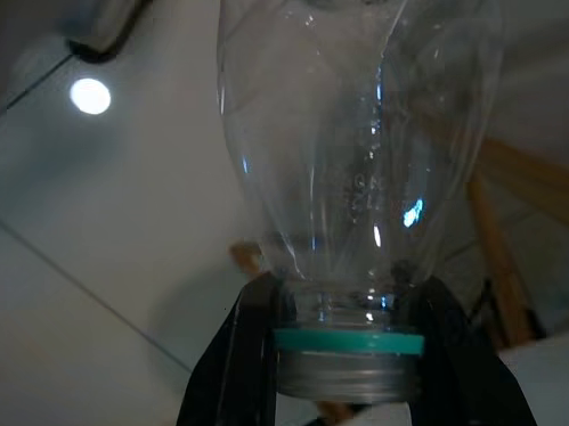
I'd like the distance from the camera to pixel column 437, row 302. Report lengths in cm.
~8.8 cm
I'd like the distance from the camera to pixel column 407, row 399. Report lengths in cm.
~8.4 cm
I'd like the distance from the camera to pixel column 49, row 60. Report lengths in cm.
~57.4 cm
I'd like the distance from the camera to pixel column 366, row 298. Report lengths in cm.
~9.5 cm
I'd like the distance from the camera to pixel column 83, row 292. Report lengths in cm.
~75.8 cm
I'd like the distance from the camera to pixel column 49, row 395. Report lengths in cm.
~86.8 cm
